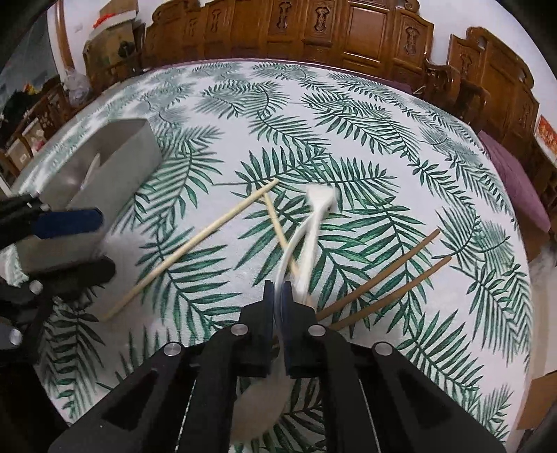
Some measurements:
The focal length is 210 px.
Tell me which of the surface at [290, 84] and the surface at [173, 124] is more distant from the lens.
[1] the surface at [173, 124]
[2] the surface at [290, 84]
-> [2]
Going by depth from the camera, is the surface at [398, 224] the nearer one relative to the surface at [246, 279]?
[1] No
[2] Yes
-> [1]
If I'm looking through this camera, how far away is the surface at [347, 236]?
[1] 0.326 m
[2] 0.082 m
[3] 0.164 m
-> [3]
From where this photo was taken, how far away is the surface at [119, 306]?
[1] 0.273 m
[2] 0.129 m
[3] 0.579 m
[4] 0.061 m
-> [2]
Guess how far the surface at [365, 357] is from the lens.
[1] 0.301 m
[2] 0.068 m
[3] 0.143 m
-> [2]
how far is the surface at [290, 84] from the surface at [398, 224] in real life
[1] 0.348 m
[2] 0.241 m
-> [1]
